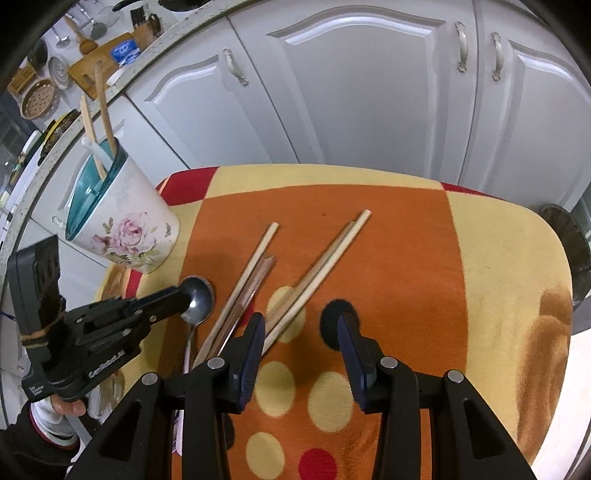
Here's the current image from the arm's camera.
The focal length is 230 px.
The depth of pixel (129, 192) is 0.168 meters.
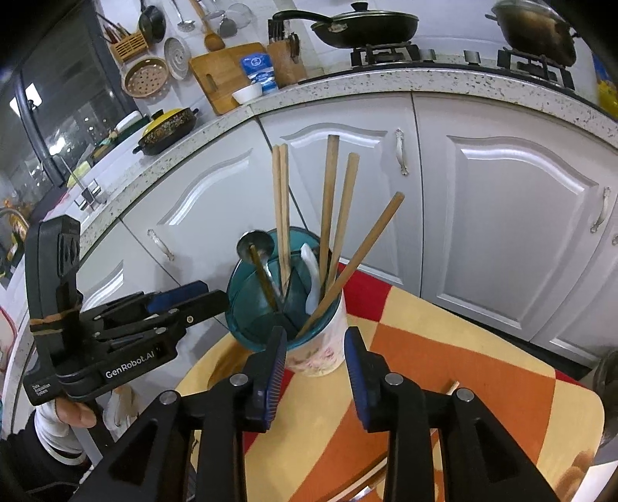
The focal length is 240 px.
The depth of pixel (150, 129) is 0.596 meters.
